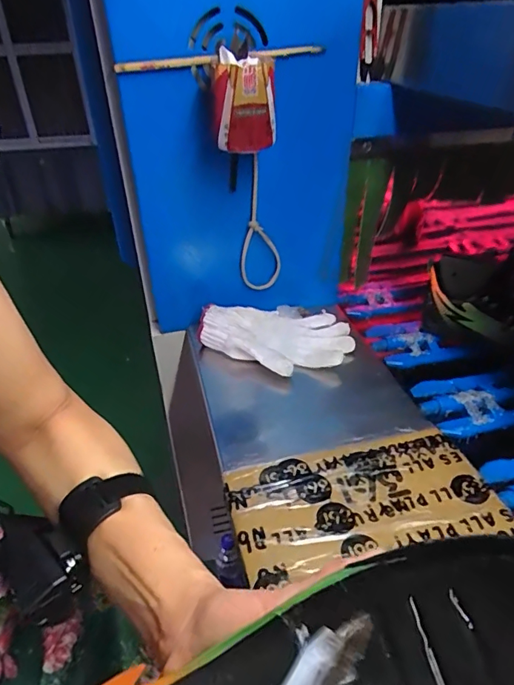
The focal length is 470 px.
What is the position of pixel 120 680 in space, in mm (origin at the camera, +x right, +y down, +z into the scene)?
(-64, 158, 219)

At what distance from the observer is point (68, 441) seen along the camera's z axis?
352mm

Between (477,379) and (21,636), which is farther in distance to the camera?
(477,379)

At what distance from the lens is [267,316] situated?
65.9 centimetres

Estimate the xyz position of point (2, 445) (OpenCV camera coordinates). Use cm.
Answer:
(-19.9, 8.1, 36.9)

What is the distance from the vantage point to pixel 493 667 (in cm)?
16.7

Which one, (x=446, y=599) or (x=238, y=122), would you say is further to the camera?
(x=238, y=122)

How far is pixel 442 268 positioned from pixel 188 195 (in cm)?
37.6

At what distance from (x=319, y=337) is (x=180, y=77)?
361 mm

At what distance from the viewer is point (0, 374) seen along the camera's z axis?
0.305 metres

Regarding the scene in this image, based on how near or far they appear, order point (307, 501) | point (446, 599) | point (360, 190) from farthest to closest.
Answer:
point (360, 190), point (307, 501), point (446, 599)

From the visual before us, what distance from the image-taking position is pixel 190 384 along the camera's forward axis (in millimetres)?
721

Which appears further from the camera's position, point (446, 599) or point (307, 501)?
point (307, 501)

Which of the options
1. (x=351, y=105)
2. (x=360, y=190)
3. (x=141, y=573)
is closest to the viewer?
(x=141, y=573)

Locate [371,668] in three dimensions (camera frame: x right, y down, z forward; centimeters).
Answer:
(4.7, 13.3, 19.2)

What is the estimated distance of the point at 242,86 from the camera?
0.476 meters

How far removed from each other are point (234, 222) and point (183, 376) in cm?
24.5

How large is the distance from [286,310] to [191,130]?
27.9cm

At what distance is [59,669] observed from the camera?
0.356 metres

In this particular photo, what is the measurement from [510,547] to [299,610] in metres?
0.096

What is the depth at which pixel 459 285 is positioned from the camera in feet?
2.182

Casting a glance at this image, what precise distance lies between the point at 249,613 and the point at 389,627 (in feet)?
0.227

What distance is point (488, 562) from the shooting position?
0.596 feet
